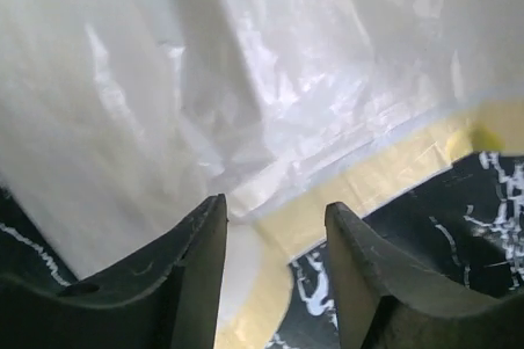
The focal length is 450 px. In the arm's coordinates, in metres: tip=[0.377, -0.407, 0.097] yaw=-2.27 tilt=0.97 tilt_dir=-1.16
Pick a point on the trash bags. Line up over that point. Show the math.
Trash bags: pixel (295, 41)
Spot straight below the gripper: (186, 184)
Error right in the picture ≈ 0.055 m
Error up in the picture ≈ 0.074 m
Picture right, in the arm's axes = (cos(yaw), sin(yaw)) = (cos(-2.27), sin(-2.27)) = (-0.644, -0.765)
Picture up, in the arm's axes = (-sin(yaw), cos(yaw)) = (0.765, -0.644)
Move = error right · picture right + error up · picture up = 0.055 · (-0.644, -0.765) + 0.074 · (0.765, -0.644) = (0.021, -0.090) m
Goal = tip + move = (0.377, -0.407) + (0.021, -0.090) = (0.398, -0.497) m
Length of the move = √(0.021² + (-0.090)²) = 0.092 m
Lined up before moving (within 0.02 m)? 0.092 ≥ 0.02, so no
